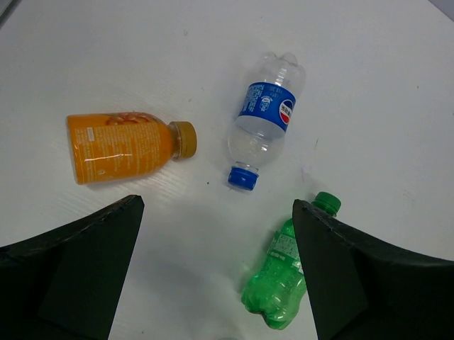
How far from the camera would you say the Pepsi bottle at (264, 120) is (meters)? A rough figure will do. 0.29 m
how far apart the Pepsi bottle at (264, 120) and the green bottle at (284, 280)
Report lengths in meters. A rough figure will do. 0.17 m
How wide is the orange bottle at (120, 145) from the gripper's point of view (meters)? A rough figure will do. 0.06 m
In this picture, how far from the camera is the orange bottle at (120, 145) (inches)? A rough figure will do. 9 in
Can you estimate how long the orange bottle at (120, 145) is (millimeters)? 114 mm
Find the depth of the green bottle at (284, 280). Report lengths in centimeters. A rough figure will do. 29 cm
